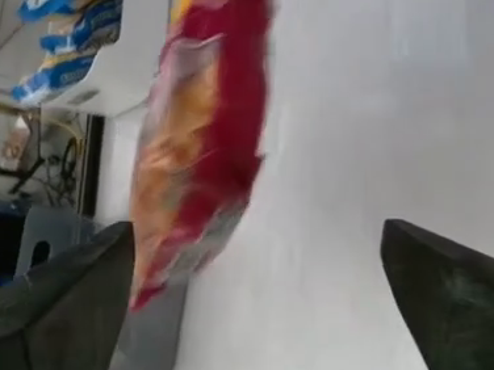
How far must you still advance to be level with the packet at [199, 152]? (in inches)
1.0 inches
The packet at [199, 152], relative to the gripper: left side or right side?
left
